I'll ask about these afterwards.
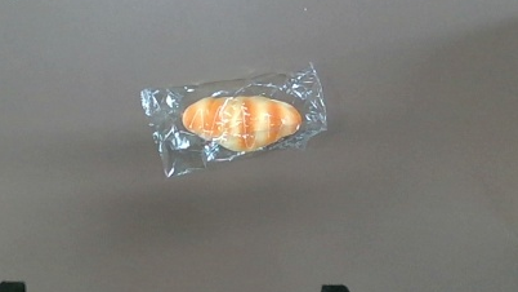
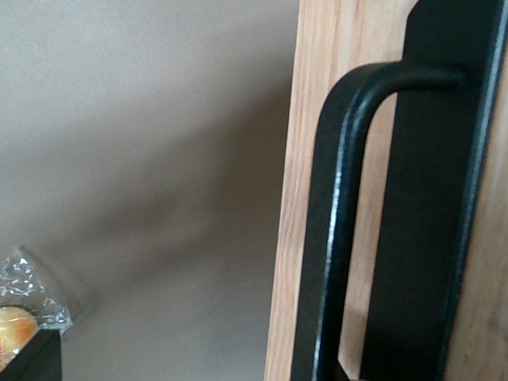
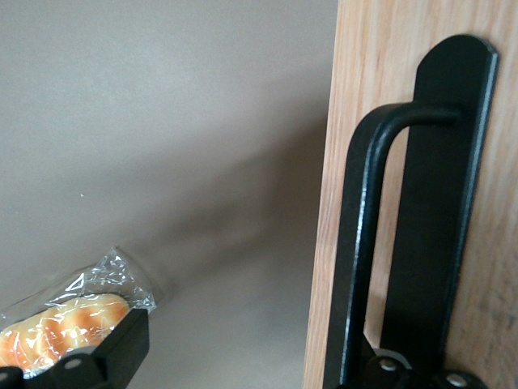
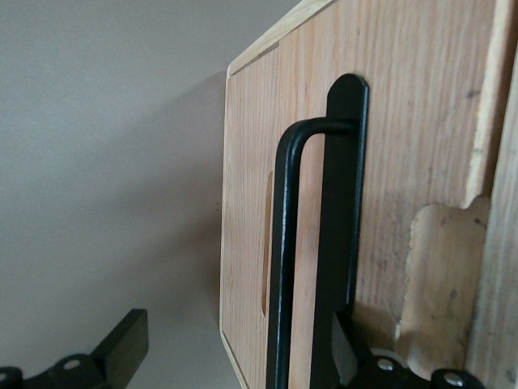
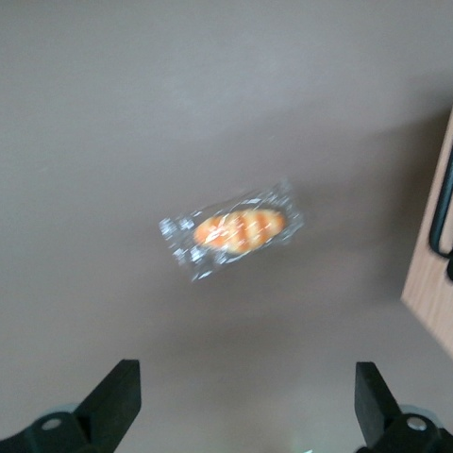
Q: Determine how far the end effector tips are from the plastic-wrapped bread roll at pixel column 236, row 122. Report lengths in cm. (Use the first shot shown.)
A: 38.5 centimetres
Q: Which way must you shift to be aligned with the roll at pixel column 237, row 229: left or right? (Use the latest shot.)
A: Left
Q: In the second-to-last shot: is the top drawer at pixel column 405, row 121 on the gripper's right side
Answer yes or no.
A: Yes
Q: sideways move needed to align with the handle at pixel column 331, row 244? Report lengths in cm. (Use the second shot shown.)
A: Right 3.9 centimetres
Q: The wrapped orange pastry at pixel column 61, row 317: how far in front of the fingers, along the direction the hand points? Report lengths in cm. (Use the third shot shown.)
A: 13.7 centimetres
